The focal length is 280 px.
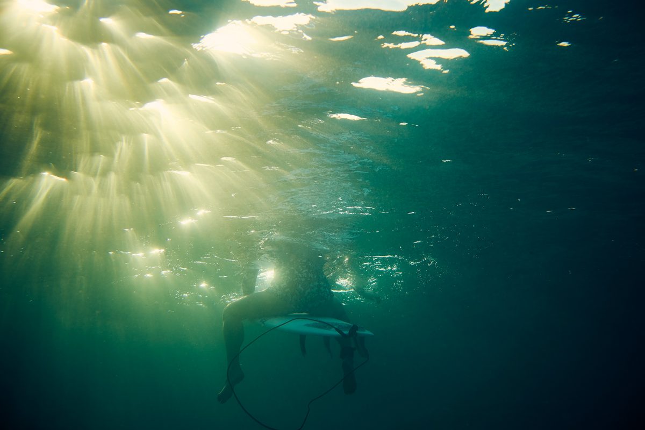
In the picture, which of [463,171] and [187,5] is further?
[463,171]

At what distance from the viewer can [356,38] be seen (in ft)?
17.8

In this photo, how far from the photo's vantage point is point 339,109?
6.97 m

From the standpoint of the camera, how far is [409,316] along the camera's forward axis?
139ft

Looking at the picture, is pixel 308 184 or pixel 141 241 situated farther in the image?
pixel 141 241

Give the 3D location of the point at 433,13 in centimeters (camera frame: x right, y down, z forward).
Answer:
(198, -360, 508)

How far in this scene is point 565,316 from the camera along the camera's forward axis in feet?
113

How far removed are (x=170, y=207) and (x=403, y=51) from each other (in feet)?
33.1

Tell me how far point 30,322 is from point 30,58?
5587 centimetres

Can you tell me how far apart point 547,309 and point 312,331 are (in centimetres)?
3801

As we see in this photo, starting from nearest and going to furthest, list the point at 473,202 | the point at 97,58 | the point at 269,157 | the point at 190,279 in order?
the point at 97,58 < the point at 269,157 < the point at 473,202 < the point at 190,279

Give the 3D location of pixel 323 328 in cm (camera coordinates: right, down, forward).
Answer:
(3, 239, 600)

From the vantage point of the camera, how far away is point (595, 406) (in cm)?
5119

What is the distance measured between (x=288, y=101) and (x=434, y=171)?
5.86 metres

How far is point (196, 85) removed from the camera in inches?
244

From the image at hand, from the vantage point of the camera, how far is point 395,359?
71.2 metres

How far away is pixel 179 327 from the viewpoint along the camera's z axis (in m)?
48.5

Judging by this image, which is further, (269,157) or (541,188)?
(541,188)

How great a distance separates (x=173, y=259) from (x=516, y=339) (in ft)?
190

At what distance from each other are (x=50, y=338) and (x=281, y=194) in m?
83.4

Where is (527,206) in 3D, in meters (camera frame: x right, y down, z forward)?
(9.14, -0.40, 12.67)

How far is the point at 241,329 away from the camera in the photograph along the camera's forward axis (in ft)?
20.7

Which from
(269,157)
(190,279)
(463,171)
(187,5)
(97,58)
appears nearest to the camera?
(187,5)
